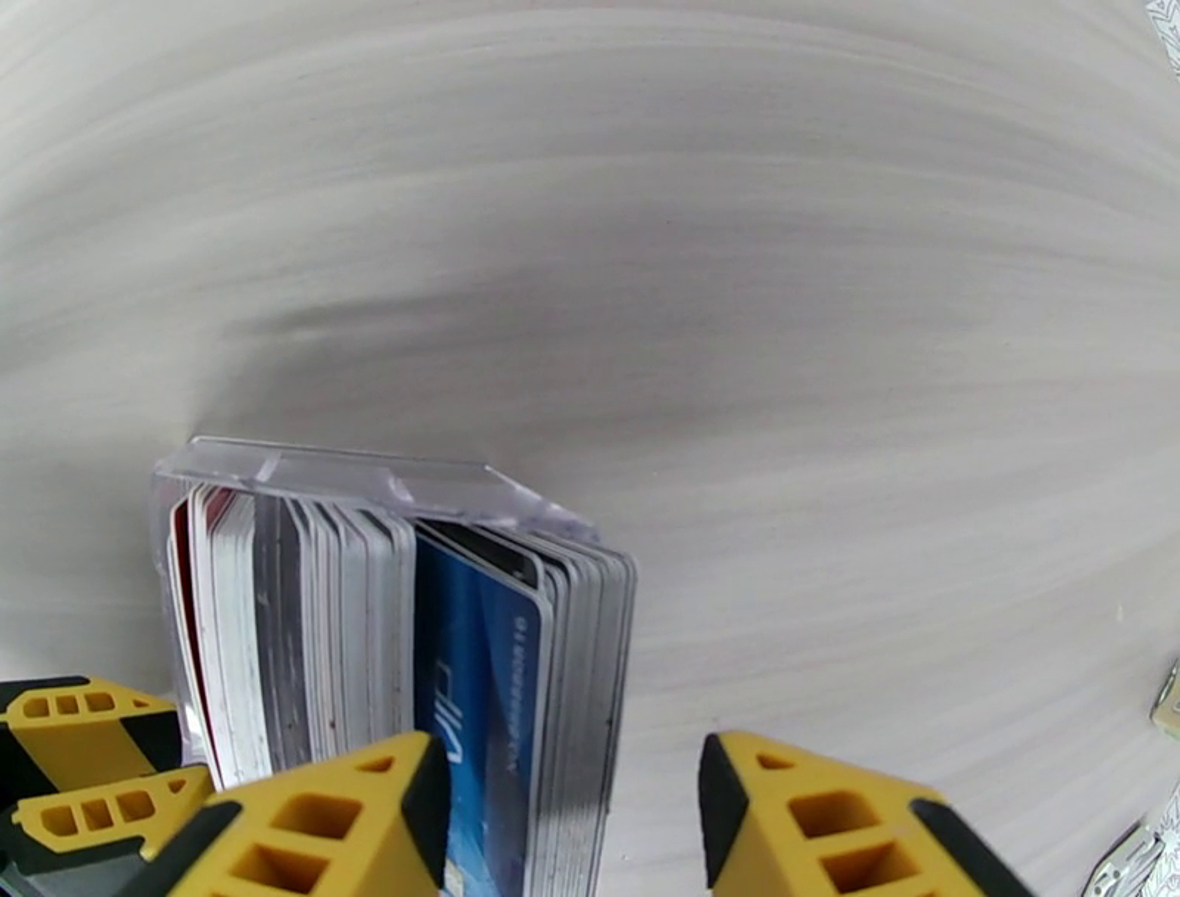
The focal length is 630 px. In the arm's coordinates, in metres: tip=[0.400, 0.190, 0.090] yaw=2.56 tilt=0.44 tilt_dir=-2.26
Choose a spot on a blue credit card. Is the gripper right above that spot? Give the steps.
Blue credit card: pixel (481, 624)
Going straight down, the gripper lands at: (599, 765)
Error right in the image ≈ -0.017 m
Error up in the image ≈ 0.025 m
Image right, in the arm's axes = (cos(yaw), sin(yaw)) = (cos(2.56), sin(2.56)) = (-0.836, 0.549)
Image up, in the arm's axes = (-sin(yaw), cos(yaw)) = (-0.549, -0.836)
Move = error right × image right + error up × image up = -0.017 × (-0.836, 0.549) + 0.025 × (-0.549, -0.836) = (0.000, -0.030) m
Goal = tip + move = (0.400, 0.190) + (0.000, -0.030) = (0.400, 0.160) m
Distance to move = √(0.000² + (-0.030)²) = 0.030 m
Lined up (within 0.02 m)? 0.030 ≥ 0.02, so no
